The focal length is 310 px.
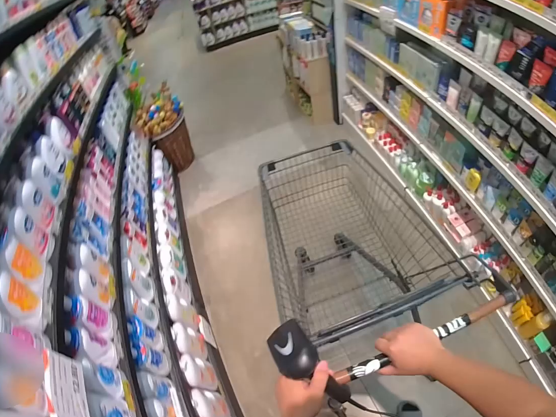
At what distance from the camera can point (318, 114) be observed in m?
2.290

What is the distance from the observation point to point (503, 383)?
291 mm

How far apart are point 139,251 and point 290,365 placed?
110.4 cm

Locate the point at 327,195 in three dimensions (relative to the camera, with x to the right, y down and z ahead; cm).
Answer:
(21.1, -5.6, 133.3)

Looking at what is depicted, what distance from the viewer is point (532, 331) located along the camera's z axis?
0.940 m

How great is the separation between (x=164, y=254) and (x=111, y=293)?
0.615 m

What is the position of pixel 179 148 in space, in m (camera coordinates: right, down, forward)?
(-0.761, -0.459, 2.236)

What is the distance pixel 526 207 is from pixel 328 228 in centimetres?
83.0

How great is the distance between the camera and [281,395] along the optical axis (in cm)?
43.2

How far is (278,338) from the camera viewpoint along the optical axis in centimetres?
47.4

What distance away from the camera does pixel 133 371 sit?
76.8cm

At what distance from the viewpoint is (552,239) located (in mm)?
801

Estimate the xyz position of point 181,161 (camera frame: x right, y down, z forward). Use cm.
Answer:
(-74.8, -36.6, 227.2)

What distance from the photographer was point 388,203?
0.966 metres

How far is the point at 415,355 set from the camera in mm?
428
